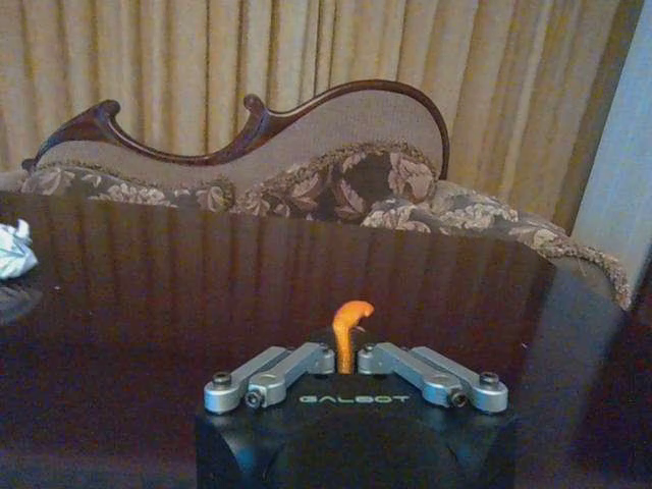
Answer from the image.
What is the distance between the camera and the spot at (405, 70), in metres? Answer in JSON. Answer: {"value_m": 2.032}
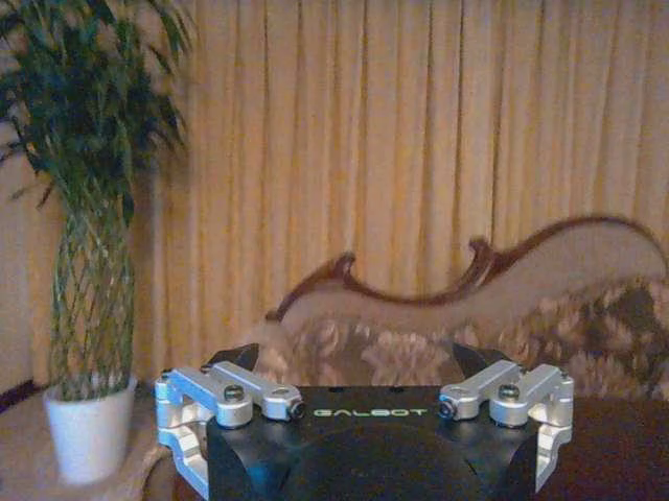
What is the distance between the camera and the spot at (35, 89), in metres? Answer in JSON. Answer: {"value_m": 1.422}
